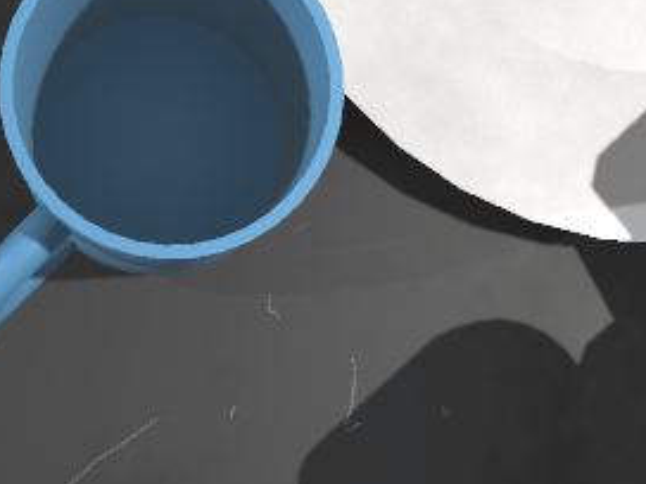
Looking through the camera, the mug at (157, 107) is about 19 inches away.
The direct distance between the point at (224, 411) and the mug at (157, 107) works out to 3 inches.
The point at (552, 58) sits 20 inches from the camera.
Measured from the camera, the point at (497, 416) is 20 inches away.
The range from the camera to the point at (224, 411) is 19 inches.
The 3D distance between the point at (568, 162) and the point at (60, 88) comes to 6 inches.
The point at (203, 143) lies at a distance from the point at (552, 58) of about 4 inches.
The z-distance from the camera to the point at (203, 143) is 19 inches.
